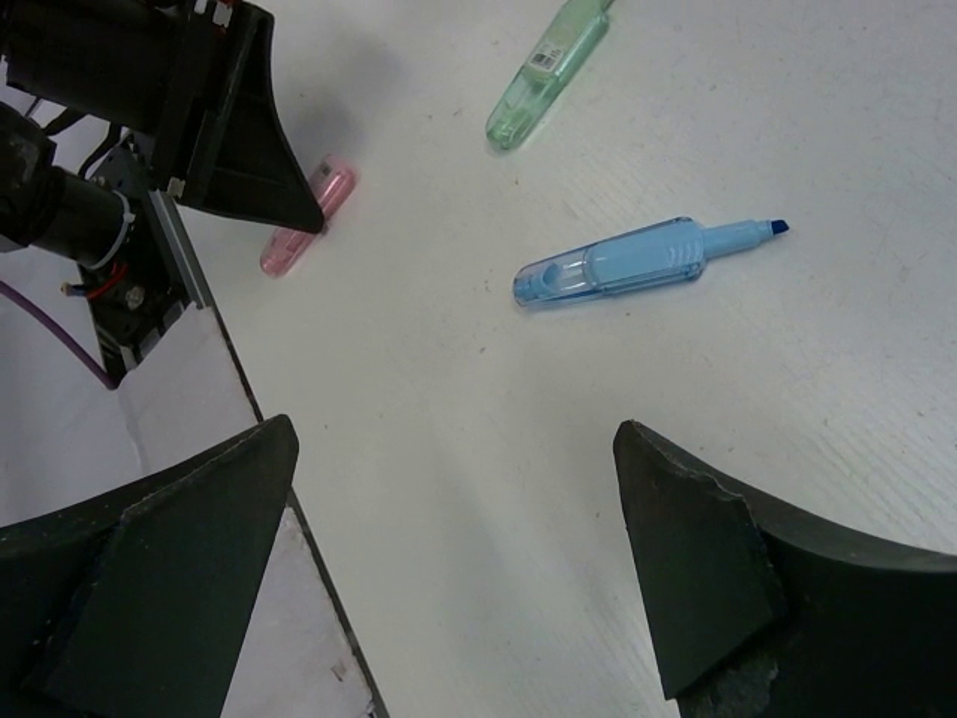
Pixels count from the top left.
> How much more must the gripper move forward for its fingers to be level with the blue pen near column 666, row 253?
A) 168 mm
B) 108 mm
B)
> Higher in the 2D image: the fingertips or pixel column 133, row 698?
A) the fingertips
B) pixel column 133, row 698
A)
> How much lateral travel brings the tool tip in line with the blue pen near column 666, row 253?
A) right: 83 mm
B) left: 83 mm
A)
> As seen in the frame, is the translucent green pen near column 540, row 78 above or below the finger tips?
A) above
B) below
A)
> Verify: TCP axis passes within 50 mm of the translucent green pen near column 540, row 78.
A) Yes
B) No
A)
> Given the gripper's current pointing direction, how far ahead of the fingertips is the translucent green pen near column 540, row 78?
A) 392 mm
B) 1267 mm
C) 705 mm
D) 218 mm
D)
